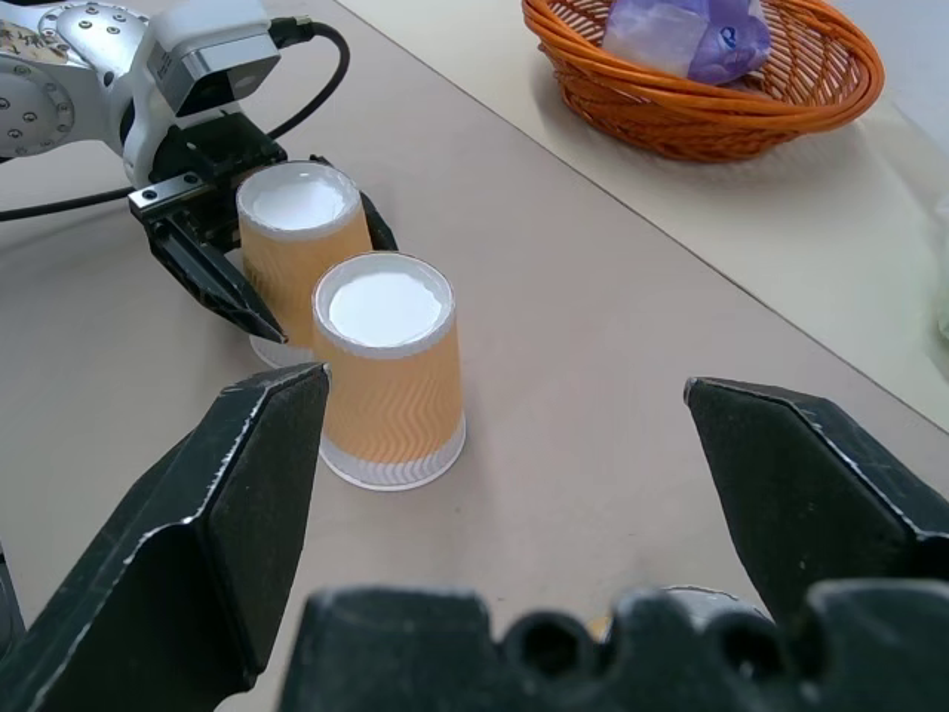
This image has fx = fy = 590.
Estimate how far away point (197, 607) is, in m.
0.061
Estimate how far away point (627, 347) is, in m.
0.327
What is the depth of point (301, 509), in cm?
8.6
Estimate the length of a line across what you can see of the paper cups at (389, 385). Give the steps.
Actual span ≈ 10.6 cm
Endpoints: (383, 250), (395, 492)
Span in the image = √((395 − 383)² + (492 − 250)²) = 242 px
